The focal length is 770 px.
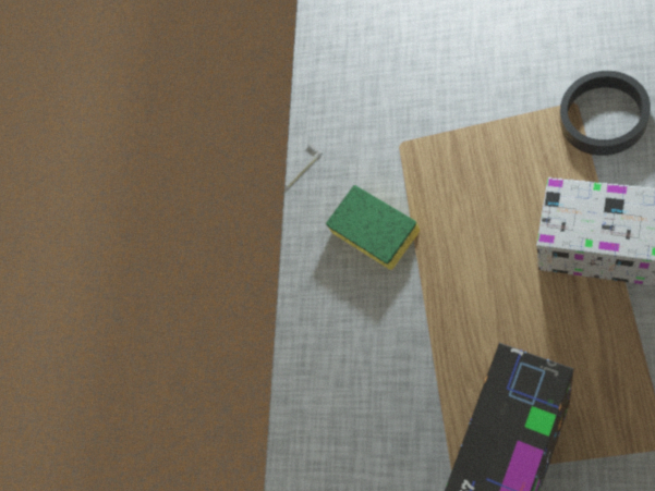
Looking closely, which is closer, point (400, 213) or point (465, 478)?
point (465, 478)

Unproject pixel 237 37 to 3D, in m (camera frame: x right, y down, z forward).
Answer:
(-0.255, -0.585, 2.161)

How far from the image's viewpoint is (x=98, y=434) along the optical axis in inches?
73.68

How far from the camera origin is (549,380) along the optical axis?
1.931ft

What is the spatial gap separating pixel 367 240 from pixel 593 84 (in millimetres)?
303

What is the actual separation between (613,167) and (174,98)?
154.4cm

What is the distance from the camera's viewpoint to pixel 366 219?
857mm

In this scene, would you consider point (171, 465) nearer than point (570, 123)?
No

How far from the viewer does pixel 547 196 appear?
2.483ft

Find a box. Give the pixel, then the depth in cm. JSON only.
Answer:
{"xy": [616, 232], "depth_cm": 72.7}

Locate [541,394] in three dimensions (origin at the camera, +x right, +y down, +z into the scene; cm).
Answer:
(16.2, 11.3, 58.7)

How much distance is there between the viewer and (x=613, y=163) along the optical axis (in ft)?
2.732

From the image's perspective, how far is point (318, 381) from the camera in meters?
0.840

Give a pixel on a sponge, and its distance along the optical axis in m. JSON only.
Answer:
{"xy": [373, 226], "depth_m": 0.852}

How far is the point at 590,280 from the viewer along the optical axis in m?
0.798

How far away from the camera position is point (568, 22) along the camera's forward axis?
90.3cm

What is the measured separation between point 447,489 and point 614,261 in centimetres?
29.3

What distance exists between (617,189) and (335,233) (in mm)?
305
